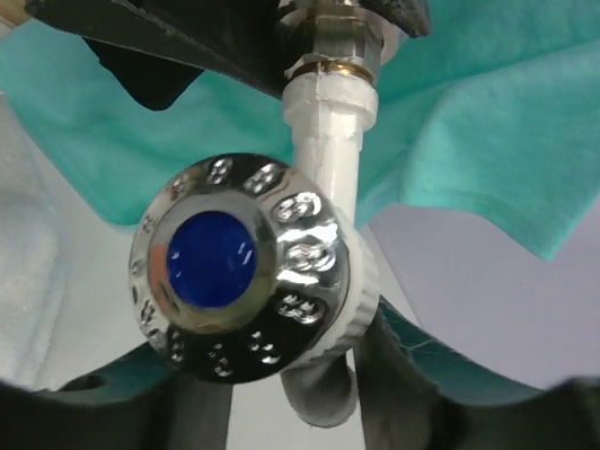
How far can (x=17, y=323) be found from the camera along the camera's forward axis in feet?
0.80

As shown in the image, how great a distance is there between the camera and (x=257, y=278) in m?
0.08

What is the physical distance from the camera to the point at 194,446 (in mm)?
80

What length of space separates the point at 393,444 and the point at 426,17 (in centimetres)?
10.5

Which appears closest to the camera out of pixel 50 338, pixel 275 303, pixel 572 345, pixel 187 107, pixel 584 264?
pixel 275 303

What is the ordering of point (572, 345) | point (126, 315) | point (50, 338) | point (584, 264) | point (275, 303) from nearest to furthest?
point (275, 303), point (50, 338), point (126, 315), point (584, 264), point (572, 345)

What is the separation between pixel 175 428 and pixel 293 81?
0.311ft

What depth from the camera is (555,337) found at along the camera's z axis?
66.0cm

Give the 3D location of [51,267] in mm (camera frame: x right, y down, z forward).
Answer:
(-143, 25, 278)

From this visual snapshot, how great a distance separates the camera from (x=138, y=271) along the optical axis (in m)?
0.09

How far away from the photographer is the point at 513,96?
0.979 feet

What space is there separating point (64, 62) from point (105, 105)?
0.04 meters

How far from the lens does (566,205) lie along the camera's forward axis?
289 mm

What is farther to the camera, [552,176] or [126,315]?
[126,315]

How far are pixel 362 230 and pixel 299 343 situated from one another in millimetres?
627

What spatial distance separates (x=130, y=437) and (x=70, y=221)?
346 millimetres

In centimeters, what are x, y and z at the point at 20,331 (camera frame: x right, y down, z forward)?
(-14.1, 5.4, 24.4)

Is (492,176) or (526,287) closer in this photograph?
(492,176)

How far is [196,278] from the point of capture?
0.08m

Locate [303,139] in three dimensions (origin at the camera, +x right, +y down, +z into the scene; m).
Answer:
(0.001, -0.023, 0.131)

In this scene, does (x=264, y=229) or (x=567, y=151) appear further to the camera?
(x=567, y=151)

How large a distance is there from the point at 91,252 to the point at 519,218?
30.3cm

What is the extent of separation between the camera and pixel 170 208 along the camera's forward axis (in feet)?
0.28
